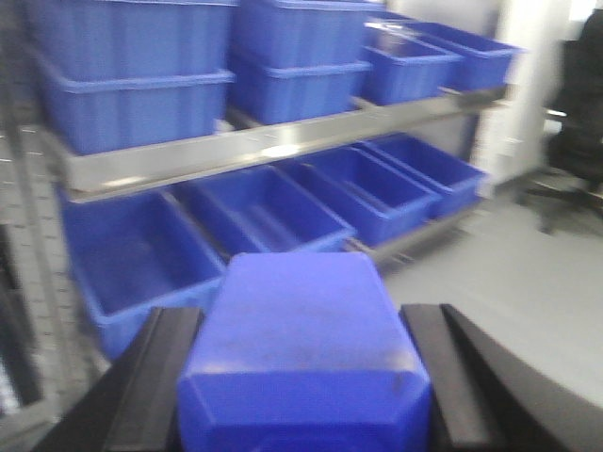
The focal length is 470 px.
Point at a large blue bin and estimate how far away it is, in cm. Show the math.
Pixel: (304, 363)
Endpoints: (190, 352), (416, 352)
Size in the image = 416 − 190 = 226 px
Actual size ≈ 4.0 cm
Distance = focal length × actual size ÷ size in the image = 470 × 4.0 ÷ 226 = 8.3 cm
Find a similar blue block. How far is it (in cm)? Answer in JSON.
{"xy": [97, 40], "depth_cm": 83.3}
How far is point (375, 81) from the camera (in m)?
1.409
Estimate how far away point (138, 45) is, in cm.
84.9
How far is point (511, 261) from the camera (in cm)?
256.7
